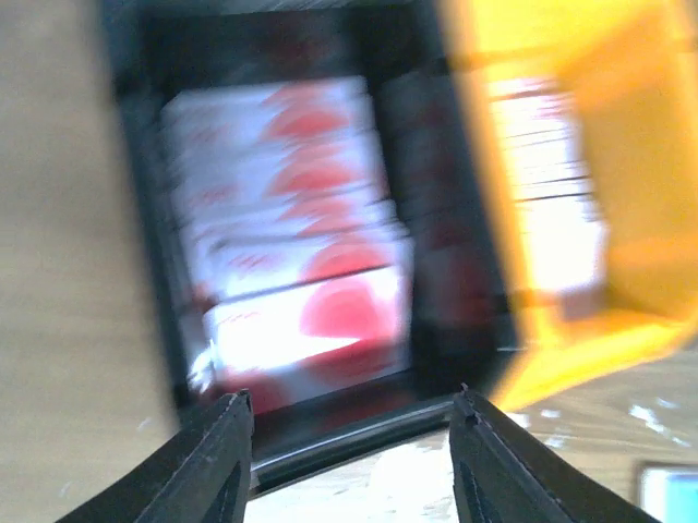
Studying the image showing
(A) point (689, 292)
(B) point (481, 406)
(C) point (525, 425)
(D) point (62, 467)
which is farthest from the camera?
(C) point (525, 425)

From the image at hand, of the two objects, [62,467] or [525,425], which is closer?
[62,467]

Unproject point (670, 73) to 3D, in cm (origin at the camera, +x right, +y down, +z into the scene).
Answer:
(14.8, -8.9, 19.5)

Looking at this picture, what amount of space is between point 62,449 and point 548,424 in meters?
0.242

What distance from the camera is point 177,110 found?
18.6 cm

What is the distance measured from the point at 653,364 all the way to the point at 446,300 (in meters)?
0.169

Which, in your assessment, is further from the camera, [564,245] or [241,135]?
[564,245]

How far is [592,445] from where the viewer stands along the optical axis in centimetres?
24.7

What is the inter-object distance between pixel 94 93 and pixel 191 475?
189mm

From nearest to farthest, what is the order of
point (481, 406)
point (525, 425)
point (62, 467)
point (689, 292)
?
1. point (481, 406)
2. point (62, 467)
3. point (689, 292)
4. point (525, 425)

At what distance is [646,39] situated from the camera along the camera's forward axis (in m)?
0.200

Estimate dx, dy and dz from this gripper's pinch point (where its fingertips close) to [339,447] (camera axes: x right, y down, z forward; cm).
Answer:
(-0.4, 3.6, 7.0)

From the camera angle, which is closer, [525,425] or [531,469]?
[531,469]

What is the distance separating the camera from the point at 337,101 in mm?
206

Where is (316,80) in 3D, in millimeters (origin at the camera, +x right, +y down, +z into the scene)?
(-15, -89, 203)

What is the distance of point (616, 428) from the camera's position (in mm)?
252

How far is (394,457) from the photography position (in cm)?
21.5

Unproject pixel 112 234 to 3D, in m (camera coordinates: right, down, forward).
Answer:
(-0.104, -0.014, 0.189)

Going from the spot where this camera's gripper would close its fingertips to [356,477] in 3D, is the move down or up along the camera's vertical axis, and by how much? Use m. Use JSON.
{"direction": "down", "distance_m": 0.070}

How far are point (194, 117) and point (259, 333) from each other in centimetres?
10.0

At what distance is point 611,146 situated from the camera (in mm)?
230

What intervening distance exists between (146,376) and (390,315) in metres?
0.115

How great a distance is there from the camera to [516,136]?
236mm

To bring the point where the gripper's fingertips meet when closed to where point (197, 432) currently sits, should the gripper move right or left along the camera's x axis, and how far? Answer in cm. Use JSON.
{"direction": "left", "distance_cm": 2.7}

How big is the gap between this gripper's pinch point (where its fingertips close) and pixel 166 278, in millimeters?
89

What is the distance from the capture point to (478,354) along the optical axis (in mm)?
177

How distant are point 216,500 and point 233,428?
0.044 feet
